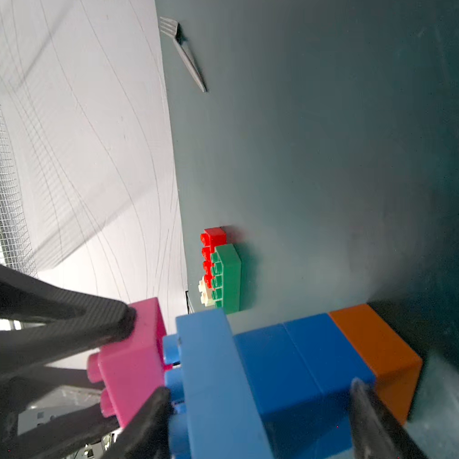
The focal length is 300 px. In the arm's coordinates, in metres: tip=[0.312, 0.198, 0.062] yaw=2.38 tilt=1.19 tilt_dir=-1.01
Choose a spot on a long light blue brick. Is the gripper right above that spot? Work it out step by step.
Long light blue brick: pixel (212, 388)
Spot straight below the gripper: (390, 363)
Offset right in the image ≈ 0.005 m (measured in the arm's xy plane; from this camera angle, the point appears left of the landing spot)
Offset up in the image ≈ 0.014 m (measured in the arm's xy plane; from this camera angle, the point appears below the landing spot)
Image right, in the arm's axes = (cos(yaw), sin(yaw)) = (cos(2.38), sin(2.38)) = (-0.724, 0.690)
Image up, in the arm's axes = (-sin(yaw), cos(yaw)) = (-0.690, -0.724)
Move = offset right · image right + offset up · image up = 0.005 · (-0.724, 0.690) + 0.014 · (-0.690, -0.724) = (-0.013, -0.007) m
Goal = tip + move = (0.312, 0.198) + (-0.013, -0.007) = (0.299, 0.191) m
Length of the move = √((-0.013)² + (-0.007)²) = 0.015 m
Lined up (within 0.02 m)? 0.015 < 0.02, so yes
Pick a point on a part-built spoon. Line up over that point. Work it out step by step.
Part-built spoon: pixel (283, 383)
Spot straight below the gripper: (390, 363)
Offset right in the image ≈ 0.005 m (measured in the arm's xy plane; from this camera angle, the point appears left of the landing spot)
Offset up in the image ≈ 0.009 m (measured in the arm's xy plane; from this camera angle, the point appears below the landing spot)
Image right, in the arm's axes = (cos(yaw), sin(yaw)) = (cos(2.38), sin(2.38)) = (-0.724, 0.690)
Image up, in the arm's axes = (-sin(yaw), cos(yaw)) = (-0.690, -0.724)
Move = offset right · image right + offset up · image up = 0.005 · (-0.724, 0.690) + 0.009 · (-0.690, -0.724) = (-0.010, -0.003) m
Goal = tip + move = (0.312, 0.198) + (-0.010, -0.003) = (0.302, 0.195) m
Length of the move = √((-0.010)² + (-0.003)²) = 0.010 m
Lined up before moving (within 0.02 m)? 0.010 < 0.02, so yes
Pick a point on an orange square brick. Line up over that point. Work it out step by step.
Orange square brick: pixel (378, 341)
Spot straight below the gripper: (390, 363)
Offset right in the image ≈ 0.003 m
Offset up in the image ≈ 0.013 m
Image right, in the arm's axes = (cos(yaw), sin(yaw)) = (cos(2.38), sin(2.38)) = (-0.724, 0.690)
Image up, in the arm's axes = (-sin(yaw), cos(yaw)) = (-0.690, -0.724)
Move = offset right · image right + offset up · image up = 0.003 · (-0.724, 0.690) + 0.013 · (-0.690, -0.724) = (-0.011, -0.007) m
Goal = tip + move = (0.312, 0.198) + (-0.011, -0.007) = (0.301, 0.191) m
Length of the move = √((-0.011)² + (-0.007)²) = 0.013 m
Lined up before moving (within 0.02 m)? 0.013 < 0.02, so yes
